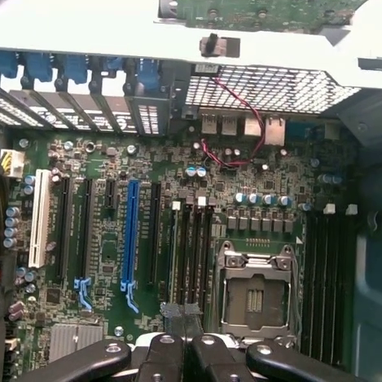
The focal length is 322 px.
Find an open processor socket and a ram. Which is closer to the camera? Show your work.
Open processor socket: pixel (256, 296), depth ≈ 29.0 cm
Ram: pixel (272, 8), depth ≈ 25.9 cm
Compare the depths: 25.9 < 29.0
Closer: ram
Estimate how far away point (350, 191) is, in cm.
29.8
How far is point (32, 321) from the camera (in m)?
0.29
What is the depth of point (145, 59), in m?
0.17
